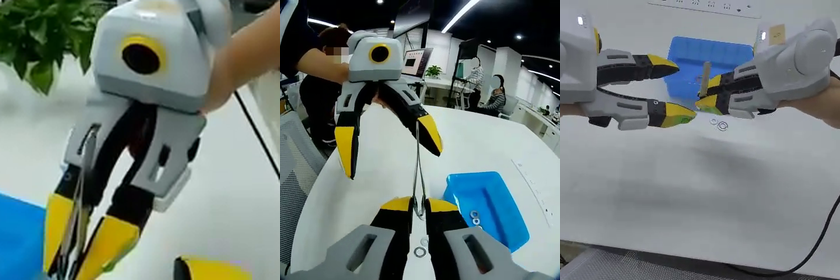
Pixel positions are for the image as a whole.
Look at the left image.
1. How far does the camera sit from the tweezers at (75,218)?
Depth: 0.164m.
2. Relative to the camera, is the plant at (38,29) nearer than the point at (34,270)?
No.
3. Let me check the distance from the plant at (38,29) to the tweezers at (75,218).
approx 0.512m
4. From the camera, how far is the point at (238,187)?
I'd estimate 0.444m.
